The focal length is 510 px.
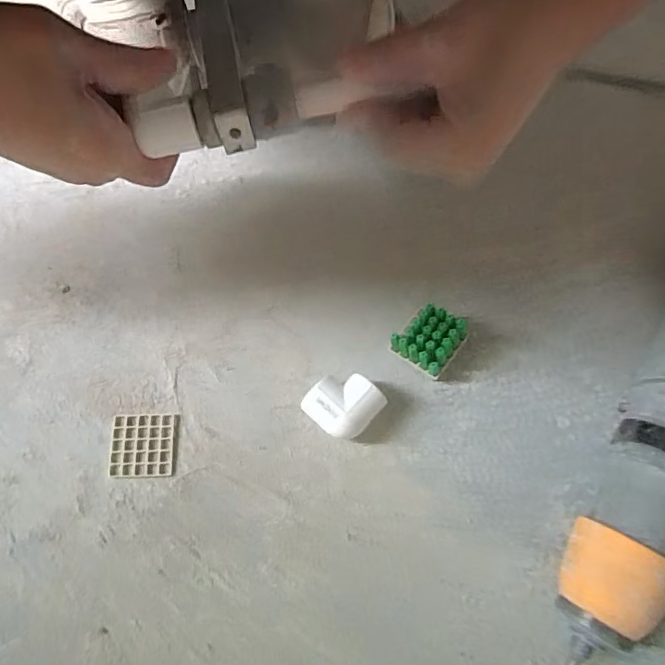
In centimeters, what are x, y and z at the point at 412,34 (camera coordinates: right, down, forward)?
(4.0, -14.9, 25.5)

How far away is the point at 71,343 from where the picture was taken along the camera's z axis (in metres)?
0.361

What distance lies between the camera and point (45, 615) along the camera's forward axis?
0.310m

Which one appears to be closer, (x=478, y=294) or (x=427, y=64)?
(x=427, y=64)

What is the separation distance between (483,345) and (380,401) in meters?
0.091

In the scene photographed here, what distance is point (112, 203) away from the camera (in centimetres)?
39.6

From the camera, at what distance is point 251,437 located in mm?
344

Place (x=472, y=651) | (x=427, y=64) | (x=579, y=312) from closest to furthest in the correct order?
(x=427, y=64), (x=472, y=651), (x=579, y=312)

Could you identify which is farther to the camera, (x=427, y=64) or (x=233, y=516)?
(x=233, y=516)

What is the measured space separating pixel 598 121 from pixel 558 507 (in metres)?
0.310

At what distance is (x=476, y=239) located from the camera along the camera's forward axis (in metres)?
0.387

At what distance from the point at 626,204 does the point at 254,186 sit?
0.295 meters

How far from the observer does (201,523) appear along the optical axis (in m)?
0.327

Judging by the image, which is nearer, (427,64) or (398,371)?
(427,64)

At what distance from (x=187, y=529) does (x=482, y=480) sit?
0.195 meters

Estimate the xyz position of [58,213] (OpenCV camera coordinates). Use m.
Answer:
(-0.212, -0.092, 0.393)

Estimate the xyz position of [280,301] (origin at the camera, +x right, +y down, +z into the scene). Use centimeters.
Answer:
(-3.8, -2.3, 37.5)

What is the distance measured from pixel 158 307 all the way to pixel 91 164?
0.120 meters

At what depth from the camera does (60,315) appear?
36.6 cm

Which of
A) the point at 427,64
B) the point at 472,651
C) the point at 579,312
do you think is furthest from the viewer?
the point at 579,312

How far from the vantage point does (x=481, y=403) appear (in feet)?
1.160

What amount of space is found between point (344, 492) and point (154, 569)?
0.128 metres

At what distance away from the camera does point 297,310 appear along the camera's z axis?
374 millimetres
